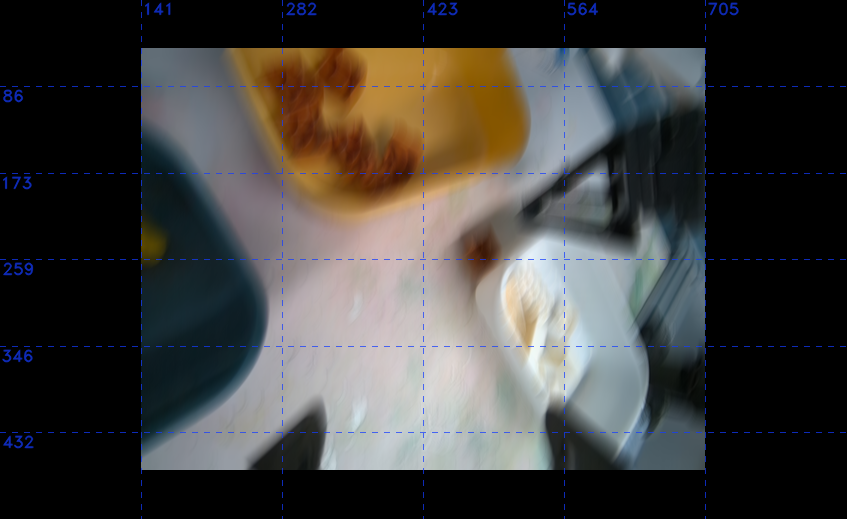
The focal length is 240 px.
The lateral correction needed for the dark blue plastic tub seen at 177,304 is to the left.
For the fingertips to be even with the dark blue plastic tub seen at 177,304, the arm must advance 8.7 cm.
